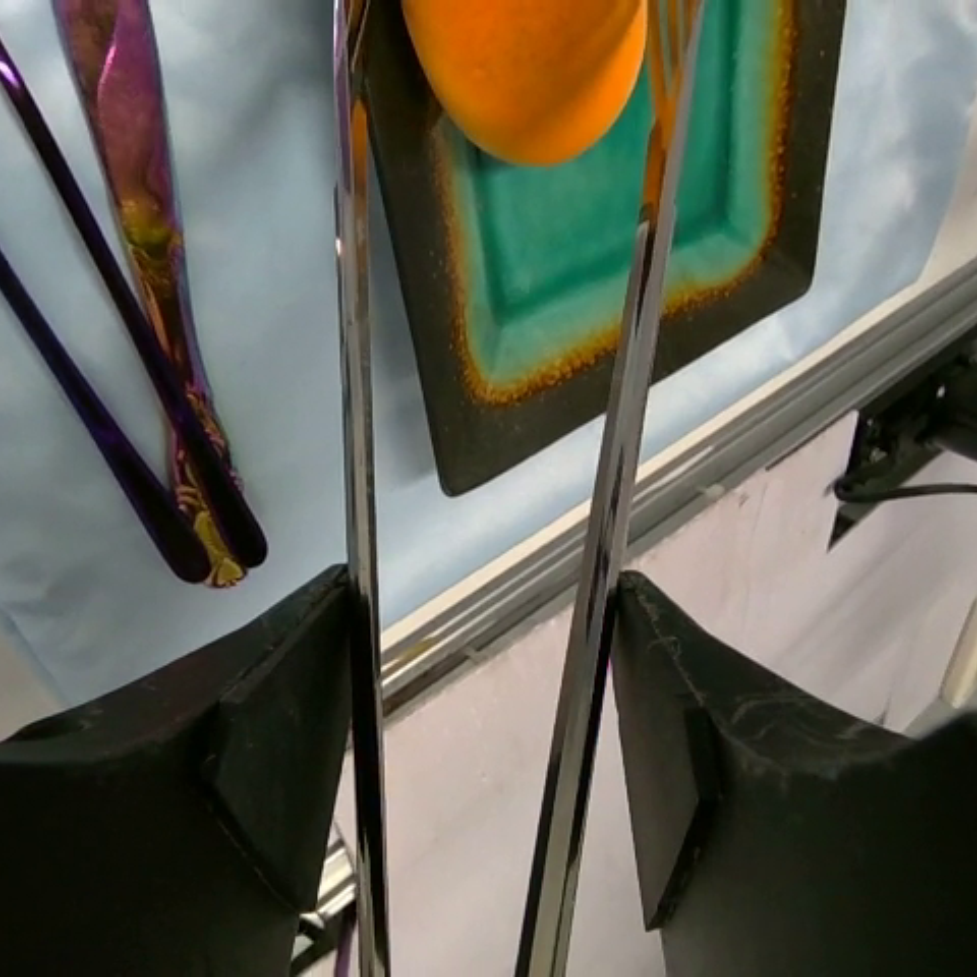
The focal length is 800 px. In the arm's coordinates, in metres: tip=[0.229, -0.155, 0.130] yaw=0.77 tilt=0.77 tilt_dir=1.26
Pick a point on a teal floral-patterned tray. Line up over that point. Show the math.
Teal floral-patterned tray: pixel (513, 255)
Where the gripper would land: (226, 389)
Offset right in the picture ≈ 0.097 m
Offset up in the picture ≈ 0.023 m
Picture right, in the arm's axes = (cos(yaw), sin(yaw)) = (cos(0.77), sin(0.77)) = (0.718, 0.696)
Picture up, in the arm's axes = (-sin(yaw), cos(yaw)) = (-0.696, 0.718)
Move = offset right × picture right + offset up × picture up = 0.097 × (0.718, 0.696) + 0.023 × (-0.696, 0.718) = (0.054, 0.084) m
Target = tip + move = (0.229, -0.155) + (0.054, 0.084) = (0.283, -0.071) m
Distance to move = √(0.054² + 0.084²) = 0.100 m
Lined up before the move (within 0.02 m)? 0.100 ≥ 0.02, so no
